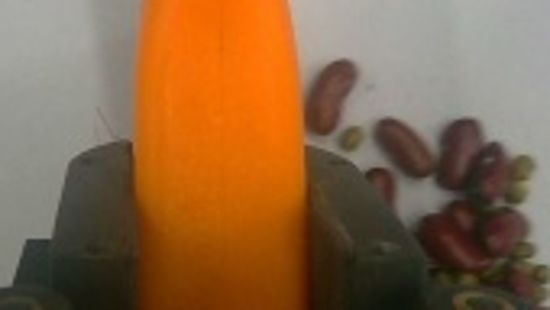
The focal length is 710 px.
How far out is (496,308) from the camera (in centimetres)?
7.6

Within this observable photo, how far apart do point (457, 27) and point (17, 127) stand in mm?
99

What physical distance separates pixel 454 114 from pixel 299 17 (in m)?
0.039

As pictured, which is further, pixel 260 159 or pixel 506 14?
pixel 506 14

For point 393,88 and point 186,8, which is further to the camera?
point 393,88

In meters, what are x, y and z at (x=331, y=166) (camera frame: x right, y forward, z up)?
(0.007, 0.100, -0.002)

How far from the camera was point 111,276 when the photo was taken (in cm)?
7.2

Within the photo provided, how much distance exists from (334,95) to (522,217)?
47 millimetres

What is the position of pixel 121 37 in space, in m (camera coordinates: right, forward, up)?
(-0.035, 0.158, 0.027)

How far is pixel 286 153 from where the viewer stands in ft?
0.283

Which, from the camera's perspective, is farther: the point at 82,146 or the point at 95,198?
the point at 82,146

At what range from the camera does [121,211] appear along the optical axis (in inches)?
3.25

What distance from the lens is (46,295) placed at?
7.1 cm

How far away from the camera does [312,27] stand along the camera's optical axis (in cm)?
16.1

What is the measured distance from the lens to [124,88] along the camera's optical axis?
0.512ft

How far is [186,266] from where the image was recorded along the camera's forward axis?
0.267 feet

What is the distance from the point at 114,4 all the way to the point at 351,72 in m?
0.055

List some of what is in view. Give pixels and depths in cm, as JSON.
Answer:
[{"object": "orange handle", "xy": [221, 66], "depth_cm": 8.2}]
